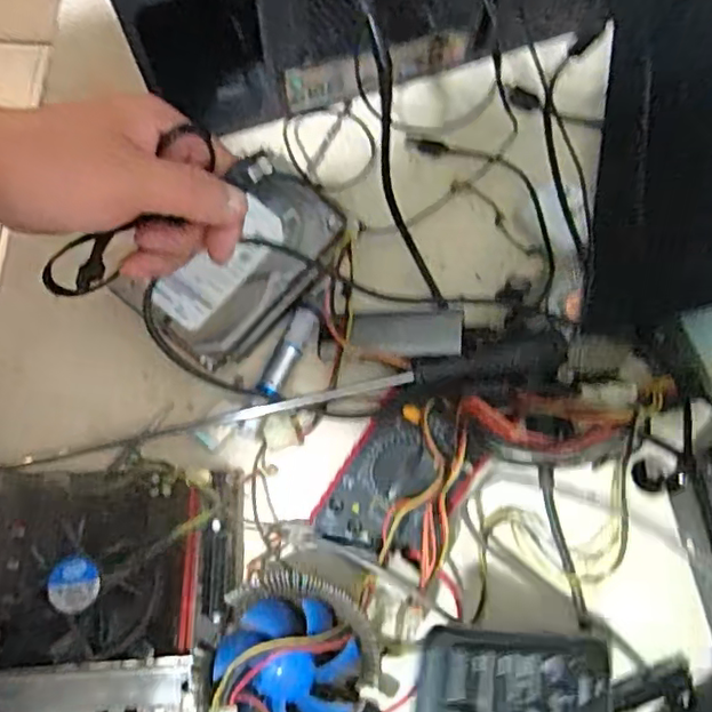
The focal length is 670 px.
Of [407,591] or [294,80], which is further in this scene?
[294,80]

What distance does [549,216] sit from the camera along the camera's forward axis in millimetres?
506

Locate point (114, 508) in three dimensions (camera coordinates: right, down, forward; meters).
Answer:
(-0.162, 0.102, 0.452)

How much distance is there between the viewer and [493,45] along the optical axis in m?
0.563

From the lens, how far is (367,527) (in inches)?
17.56

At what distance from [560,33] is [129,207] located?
440mm

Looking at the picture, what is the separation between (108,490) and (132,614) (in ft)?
0.280

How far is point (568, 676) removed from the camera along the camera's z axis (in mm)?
375

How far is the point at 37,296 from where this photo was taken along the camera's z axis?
20.15 inches

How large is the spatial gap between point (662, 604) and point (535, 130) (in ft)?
1.237

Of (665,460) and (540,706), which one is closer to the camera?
(540,706)

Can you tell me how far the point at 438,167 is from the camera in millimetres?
560

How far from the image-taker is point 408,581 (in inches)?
16.25

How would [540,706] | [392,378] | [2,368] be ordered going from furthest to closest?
[2,368] → [392,378] → [540,706]

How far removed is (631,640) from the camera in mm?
440

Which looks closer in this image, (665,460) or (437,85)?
(665,460)

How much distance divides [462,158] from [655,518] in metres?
0.314

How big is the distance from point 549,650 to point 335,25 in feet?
1.414

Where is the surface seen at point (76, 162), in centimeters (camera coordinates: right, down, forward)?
(-11.2, -7.7, 27.0)

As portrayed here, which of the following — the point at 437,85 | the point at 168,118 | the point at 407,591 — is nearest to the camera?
the point at 168,118

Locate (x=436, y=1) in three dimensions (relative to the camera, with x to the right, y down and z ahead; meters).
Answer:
(0.059, -0.260, 0.491)

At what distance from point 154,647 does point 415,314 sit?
0.276 m

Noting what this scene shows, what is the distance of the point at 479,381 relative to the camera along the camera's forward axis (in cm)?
44.9
